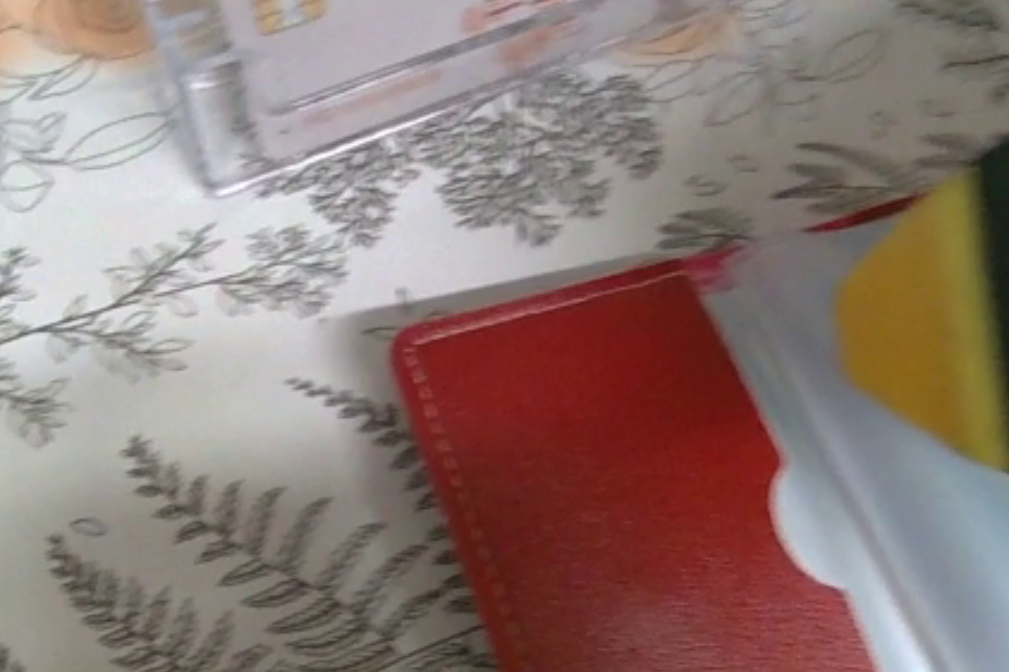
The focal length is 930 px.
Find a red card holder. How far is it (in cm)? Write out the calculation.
Pixel: (601, 450)
Edges: (503, 667), (790, 563)
Size in the image = √((790 - 503)² + (667 - 563)²) = 305 px
True size ≈ 5.0 cm
Depth = focal length · true size / size in the image = 930 · 5.0 / 305 = 15.2 cm
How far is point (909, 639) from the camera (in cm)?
15.1
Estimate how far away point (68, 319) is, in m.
0.159
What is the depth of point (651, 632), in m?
0.145
